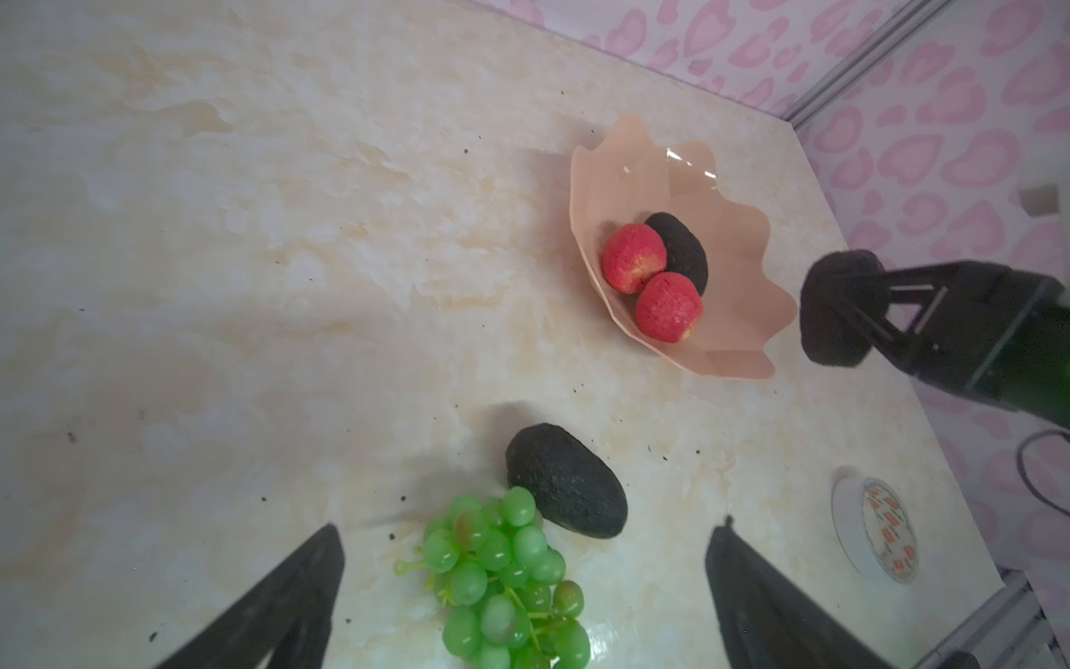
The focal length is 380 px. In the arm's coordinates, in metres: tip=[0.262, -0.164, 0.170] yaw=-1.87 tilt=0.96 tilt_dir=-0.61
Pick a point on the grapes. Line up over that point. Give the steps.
Grapes: pixel (503, 578)
Where the gripper would land: (421, 533)
Gap right in the image ≈ 0.042 m
Gap up in the image ≈ -0.021 m
Image right, in the arm's axes = (cos(yaw), sin(yaw)) = (cos(-1.87), sin(-1.87)) = (-0.295, -0.956)
Image up, in the arm's axes = (-sin(yaw), cos(yaw)) = (0.956, -0.295)
Move = gap right * image right + gap up * image up = 0.042 * (-0.295, -0.956) + (-0.021) * (0.956, -0.295) = (-0.032, -0.034) m
New position = tip + move = (0.262, -0.164) + (-0.032, -0.034) = (0.230, -0.198) m
Length of the move = sqrt((-0.032)^2 + (-0.034)^2) = 0.047 m
Lined up before the move (within 0.02 m)? 0.047 >= 0.02, so no
